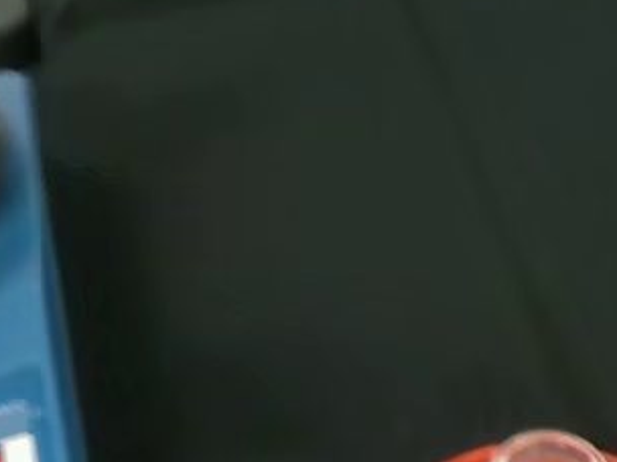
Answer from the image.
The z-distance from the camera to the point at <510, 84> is 20.2in.
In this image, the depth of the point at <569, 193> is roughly 18.3in.
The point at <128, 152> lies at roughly 20.0in from the camera.
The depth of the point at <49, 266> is 15.8in.
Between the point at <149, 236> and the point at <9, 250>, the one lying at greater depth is the point at <149, 236>.
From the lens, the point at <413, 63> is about 20.9in away.
